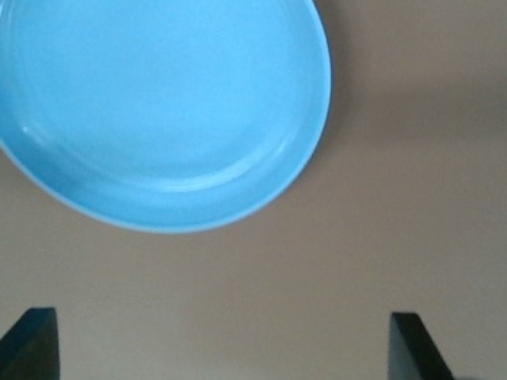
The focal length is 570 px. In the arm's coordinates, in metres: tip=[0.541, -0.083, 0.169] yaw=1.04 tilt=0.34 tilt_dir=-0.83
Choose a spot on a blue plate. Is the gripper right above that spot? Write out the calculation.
Blue plate: pixel (143, 44)
Going straight down, the gripper lands at: (274, 99)
Error right in the image: about -0.074 m
Error up in the image: about 0.029 m
Image right, in the arm's axes = (cos(yaw), sin(yaw)) = (cos(1.04), sin(1.04)) = (0.506, 0.862)
Image up, in the arm's axes = (-sin(yaw), cos(yaw)) = (-0.862, 0.506)
Move = error right * image right + error up * image up = -0.074 * (0.506, 0.862) + 0.029 * (-0.862, 0.506) = (-0.062, -0.049) m
Target = tip + move = (0.541, -0.083) + (-0.062, -0.049) = (0.479, -0.132) m
Length of the move = sqrt((-0.062)^2 + (-0.049)^2) = 0.079 m
Lined up (within 0.02 m)? 0.079 >= 0.02, so no
